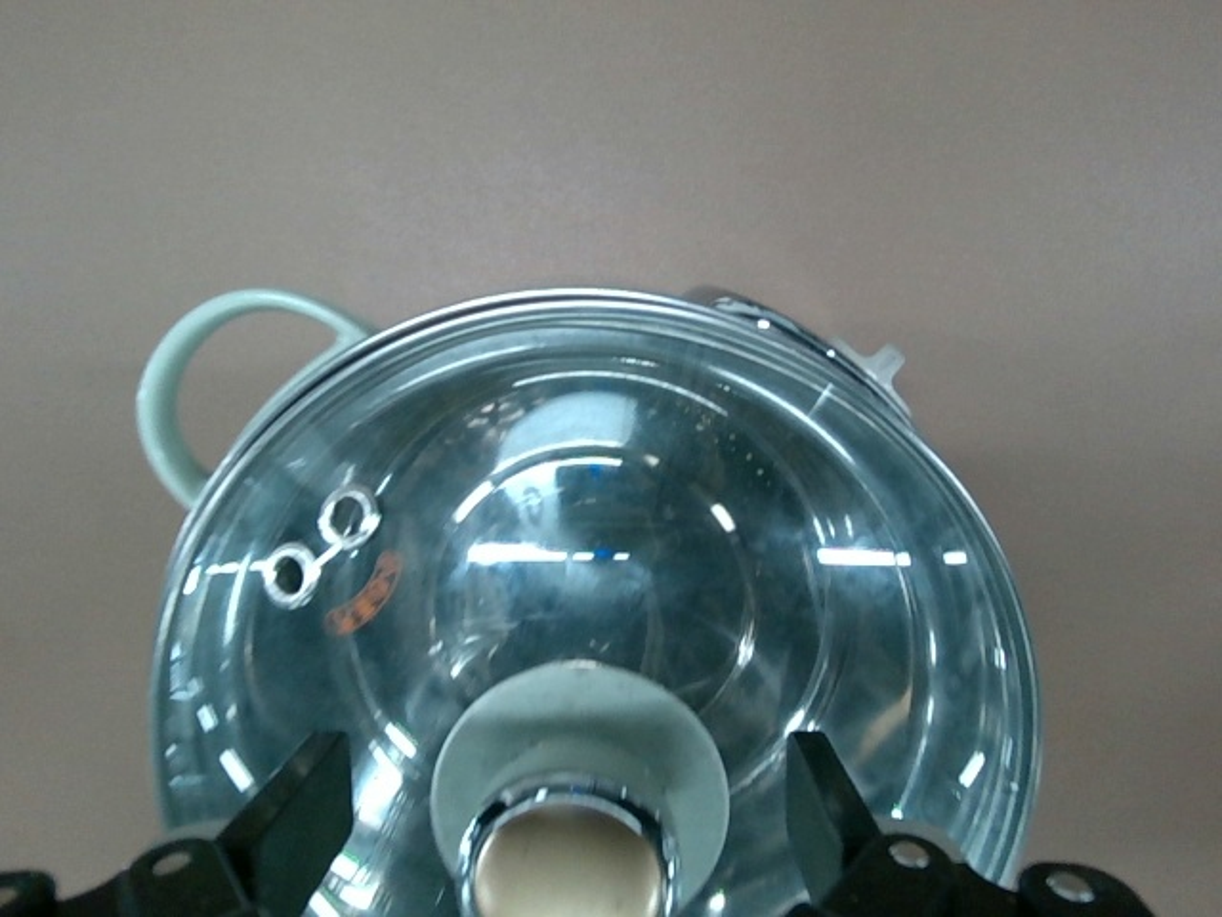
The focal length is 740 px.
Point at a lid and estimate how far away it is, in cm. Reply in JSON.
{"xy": [655, 488], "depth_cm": 28.1}
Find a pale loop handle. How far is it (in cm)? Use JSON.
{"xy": [180, 472], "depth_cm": 21.0}
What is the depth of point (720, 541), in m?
0.287
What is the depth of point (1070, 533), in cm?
34.0
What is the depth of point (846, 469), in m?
0.210
